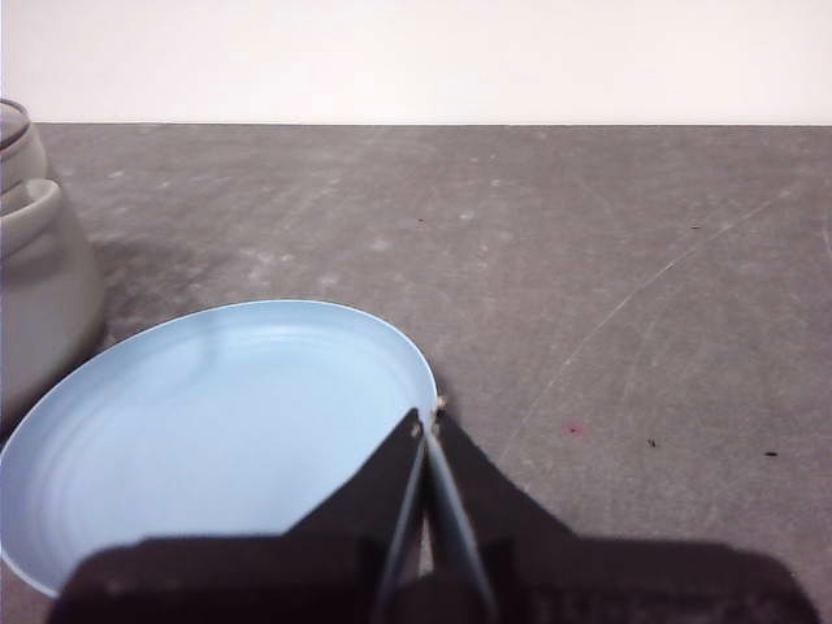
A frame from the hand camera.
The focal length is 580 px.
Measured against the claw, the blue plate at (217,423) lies left.
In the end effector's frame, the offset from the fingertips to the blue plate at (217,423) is 4 inches left, 4 inches down and 6 inches forward.
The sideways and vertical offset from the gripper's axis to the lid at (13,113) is 9 inches left and 2 inches up.
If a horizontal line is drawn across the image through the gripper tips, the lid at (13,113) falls above it.
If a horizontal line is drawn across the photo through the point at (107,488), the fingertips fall above it.
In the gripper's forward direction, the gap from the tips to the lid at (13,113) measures 9 inches.
